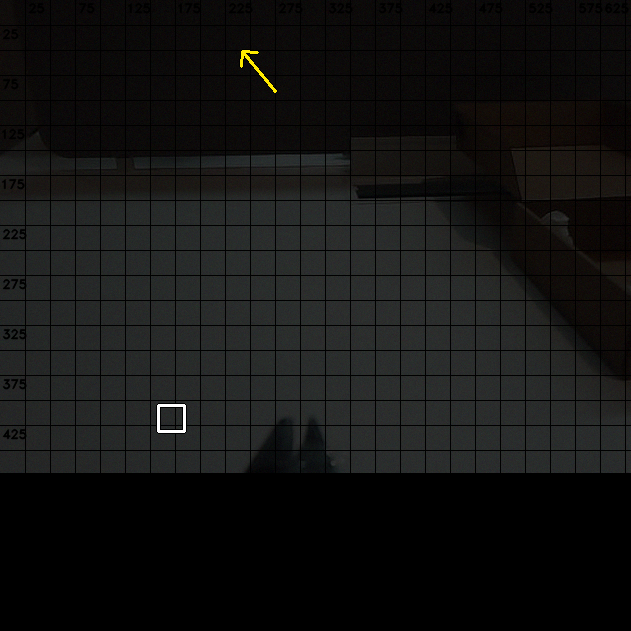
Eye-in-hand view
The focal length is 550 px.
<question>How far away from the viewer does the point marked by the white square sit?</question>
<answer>0.354 m</answer>
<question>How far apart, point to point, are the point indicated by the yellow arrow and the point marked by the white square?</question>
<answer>0.500 m</answer>
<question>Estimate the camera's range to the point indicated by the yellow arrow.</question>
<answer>0.711 m</answer>
